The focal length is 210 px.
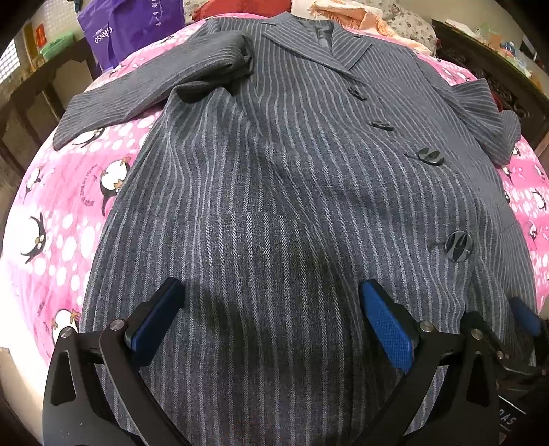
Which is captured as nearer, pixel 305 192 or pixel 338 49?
pixel 305 192

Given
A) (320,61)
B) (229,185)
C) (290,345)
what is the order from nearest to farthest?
(290,345), (229,185), (320,61)

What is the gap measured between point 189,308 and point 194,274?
0.061ft

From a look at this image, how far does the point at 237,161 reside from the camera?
0.12 m

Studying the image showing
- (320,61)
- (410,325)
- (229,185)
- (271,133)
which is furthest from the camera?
(320,61)

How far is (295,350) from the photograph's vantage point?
8.5 centimetres

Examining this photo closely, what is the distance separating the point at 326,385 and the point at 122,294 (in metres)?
0.12

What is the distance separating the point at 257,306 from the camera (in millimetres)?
92

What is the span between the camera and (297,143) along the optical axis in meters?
0.13

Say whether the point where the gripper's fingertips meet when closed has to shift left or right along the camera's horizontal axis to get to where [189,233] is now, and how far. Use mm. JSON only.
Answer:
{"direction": "left", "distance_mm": 46}

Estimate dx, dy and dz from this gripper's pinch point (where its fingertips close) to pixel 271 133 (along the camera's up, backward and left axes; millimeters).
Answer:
(100, -14, 0)

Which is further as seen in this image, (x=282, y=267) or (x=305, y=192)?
(x=305, y=192)

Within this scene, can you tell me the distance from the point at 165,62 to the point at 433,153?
1.063 feet

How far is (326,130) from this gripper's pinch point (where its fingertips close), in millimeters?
108

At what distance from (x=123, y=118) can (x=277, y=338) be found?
25.2cm

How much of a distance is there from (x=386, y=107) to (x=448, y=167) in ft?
0.41

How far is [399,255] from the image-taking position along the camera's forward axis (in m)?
0.11

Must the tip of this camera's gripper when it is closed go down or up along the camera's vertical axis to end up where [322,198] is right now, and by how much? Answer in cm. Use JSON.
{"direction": "up", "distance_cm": 4.9}

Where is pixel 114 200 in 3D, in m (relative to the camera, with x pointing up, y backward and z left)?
(0.016, -0.119, 0.112)

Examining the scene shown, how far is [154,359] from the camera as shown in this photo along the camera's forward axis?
0.08 meters

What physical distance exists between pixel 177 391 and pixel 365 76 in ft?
1.21

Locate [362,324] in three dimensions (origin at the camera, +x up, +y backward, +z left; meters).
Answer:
(-0.052, -0.092, -0.047)

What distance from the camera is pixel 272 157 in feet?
0.42

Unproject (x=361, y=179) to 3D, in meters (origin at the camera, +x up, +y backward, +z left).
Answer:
(0.025, -0.111, -0.051)

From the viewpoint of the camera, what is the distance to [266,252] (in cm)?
9.8

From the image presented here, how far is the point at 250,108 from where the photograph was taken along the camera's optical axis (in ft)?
0.55

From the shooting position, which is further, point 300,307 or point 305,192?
point 305,192
